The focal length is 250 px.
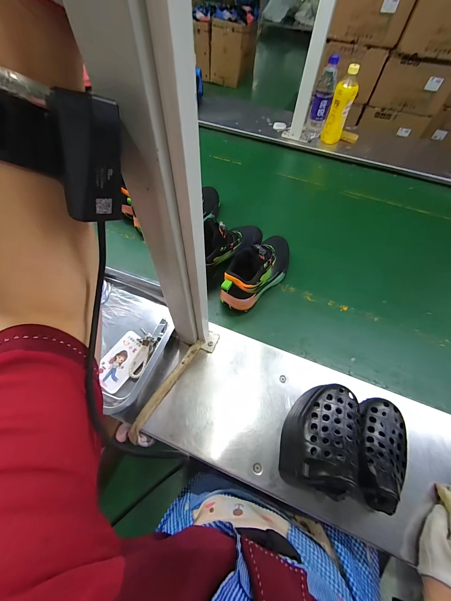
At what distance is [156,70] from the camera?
5.77 inches

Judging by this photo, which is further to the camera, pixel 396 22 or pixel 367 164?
pixel 396 22

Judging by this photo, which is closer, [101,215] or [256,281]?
[101,215]

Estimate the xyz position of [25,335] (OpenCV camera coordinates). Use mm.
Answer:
(-139, 24, 172)

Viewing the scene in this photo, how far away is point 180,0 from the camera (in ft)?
0.416

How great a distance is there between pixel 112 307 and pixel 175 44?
493 mm

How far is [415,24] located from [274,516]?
2.628 meters

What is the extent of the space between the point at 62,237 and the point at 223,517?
17.20 inches

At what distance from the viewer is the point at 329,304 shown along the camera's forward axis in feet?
1.989

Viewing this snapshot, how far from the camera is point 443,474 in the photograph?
16.00 inches

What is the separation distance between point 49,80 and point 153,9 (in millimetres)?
76

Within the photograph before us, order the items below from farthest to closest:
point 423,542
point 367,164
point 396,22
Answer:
1. point 396,22
2. point 367,164
3. point 423,542

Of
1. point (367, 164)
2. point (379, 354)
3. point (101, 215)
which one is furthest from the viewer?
point (367, 164)

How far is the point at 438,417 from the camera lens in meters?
0.446

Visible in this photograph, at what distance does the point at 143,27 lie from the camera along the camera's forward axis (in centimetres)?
12.9

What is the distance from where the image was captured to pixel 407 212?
0.766 meters

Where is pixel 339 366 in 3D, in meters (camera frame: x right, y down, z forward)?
(0.241, 0.140, 0.526)

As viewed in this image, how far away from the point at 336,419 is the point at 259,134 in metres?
1.018

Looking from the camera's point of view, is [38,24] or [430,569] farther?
[430,569]

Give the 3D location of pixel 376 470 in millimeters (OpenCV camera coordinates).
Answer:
(203, 228, 332)

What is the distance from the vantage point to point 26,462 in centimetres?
13.1

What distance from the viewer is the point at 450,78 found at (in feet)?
5.555

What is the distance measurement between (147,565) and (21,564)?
2.86 inches
